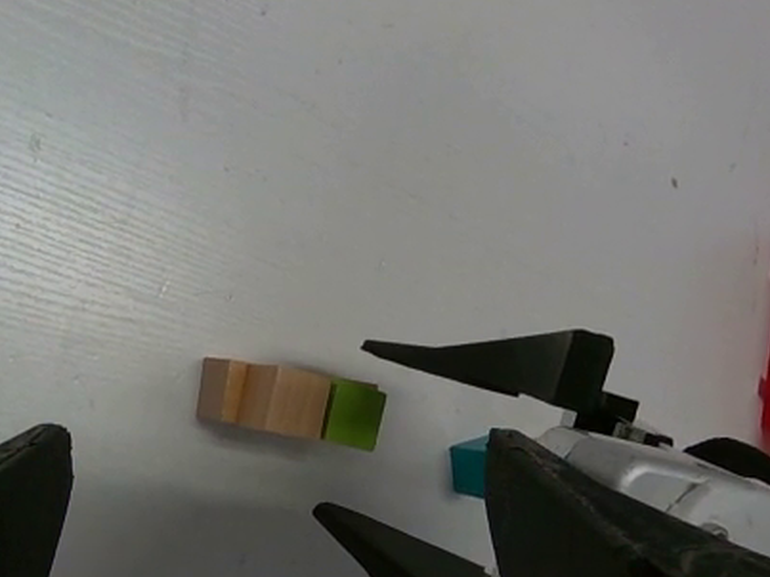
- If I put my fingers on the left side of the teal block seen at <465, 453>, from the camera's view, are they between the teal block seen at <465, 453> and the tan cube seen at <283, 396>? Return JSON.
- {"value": "yes"}
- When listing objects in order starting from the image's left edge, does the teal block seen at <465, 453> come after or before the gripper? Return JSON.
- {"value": "after"}
